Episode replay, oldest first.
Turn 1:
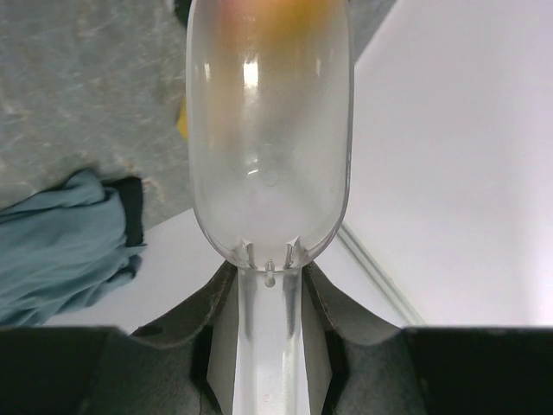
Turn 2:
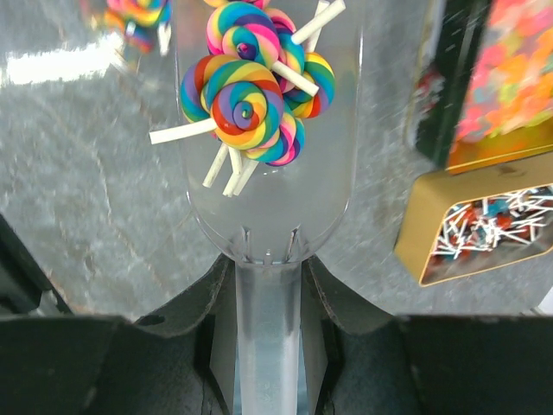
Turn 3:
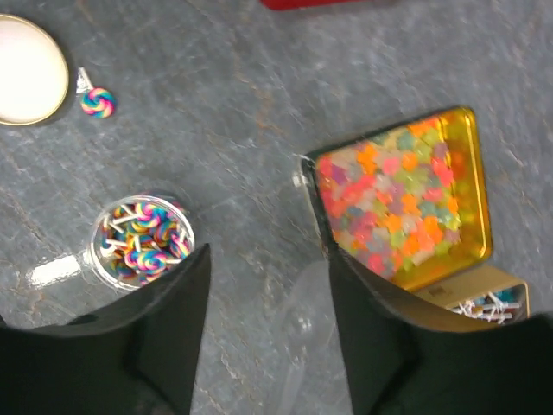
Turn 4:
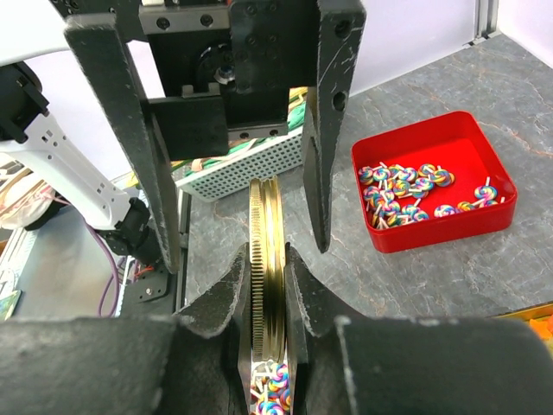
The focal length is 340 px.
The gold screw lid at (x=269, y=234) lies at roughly 13.3 centimeters from the camera.
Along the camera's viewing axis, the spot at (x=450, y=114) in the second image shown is 23.9 centimeters out.
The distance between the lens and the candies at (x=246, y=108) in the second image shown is 9.6 centimeters.
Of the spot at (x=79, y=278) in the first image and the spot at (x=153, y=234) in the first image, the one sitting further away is the spot at (x=153, y=234) in the first image.
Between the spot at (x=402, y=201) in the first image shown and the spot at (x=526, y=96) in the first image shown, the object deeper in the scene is the spot at (x=402, y=201) in the first image shown.
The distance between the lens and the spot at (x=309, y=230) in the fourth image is 56.4 centimeters.
